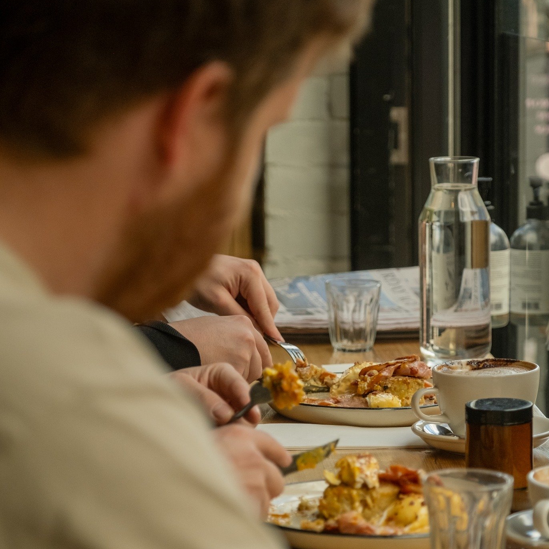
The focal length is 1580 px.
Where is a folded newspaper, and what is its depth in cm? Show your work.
Position in the image: (315, 306)
Opposite edges: (279, 303), (419, 296)
Size in the image = sqrt((419 - 279)**2 + (303 - 296)**2) = 140 px
True size ~ 21.3 cm
Distance from the camera = focal length * true size / size in the image = 1580 * 21.3 / 140 = 240.4 cm
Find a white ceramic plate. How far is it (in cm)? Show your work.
Position in the image: (351, 412)
Opposite edges: (273, 407), (439, 413)
Size in the image = sqrt((439 - 273)**2 + (413 - 407)**2) = 166 px
True size ~ 18.8 cm
Distance from the camera = focal length * true size / size in the image = 1580 * 18.8 / 166 = 178.9 cm
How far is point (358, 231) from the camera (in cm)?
306.4
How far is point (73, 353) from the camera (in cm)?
99.8
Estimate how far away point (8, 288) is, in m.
1.05
